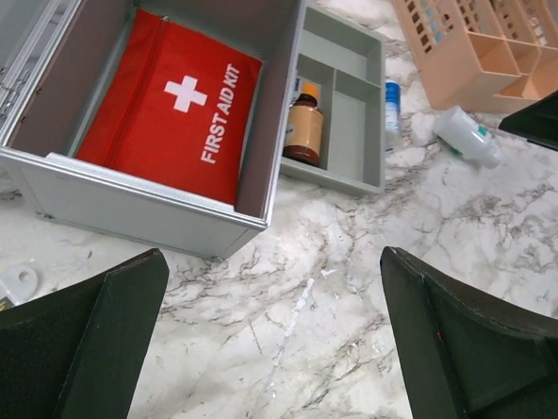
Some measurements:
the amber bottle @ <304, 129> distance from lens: 37.2 cm
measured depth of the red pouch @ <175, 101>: 33.5 cm
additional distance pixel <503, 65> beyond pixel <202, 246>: 20.1 cm
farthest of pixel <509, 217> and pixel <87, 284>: pixel <509, 217>
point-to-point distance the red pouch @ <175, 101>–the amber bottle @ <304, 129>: 12.6 cm
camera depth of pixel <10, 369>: 6.7 cm
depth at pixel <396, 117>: 44.3 cm
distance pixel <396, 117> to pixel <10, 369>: 44.4 cm
